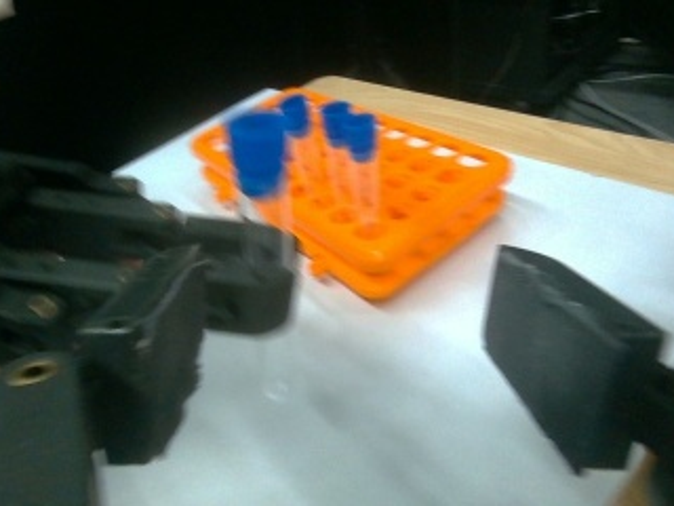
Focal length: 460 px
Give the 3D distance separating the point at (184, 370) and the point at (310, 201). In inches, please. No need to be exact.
~9in
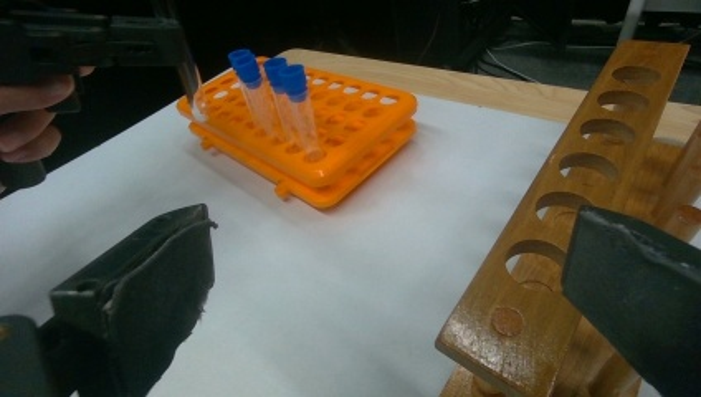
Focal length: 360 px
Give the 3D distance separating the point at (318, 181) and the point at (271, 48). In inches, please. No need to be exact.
~52in
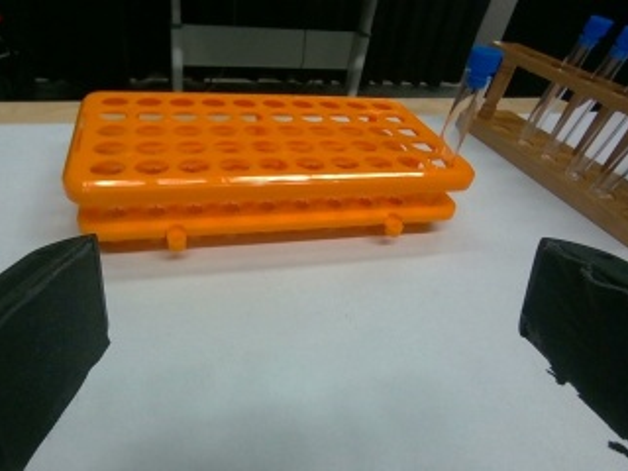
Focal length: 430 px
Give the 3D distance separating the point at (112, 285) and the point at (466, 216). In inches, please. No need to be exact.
~10in
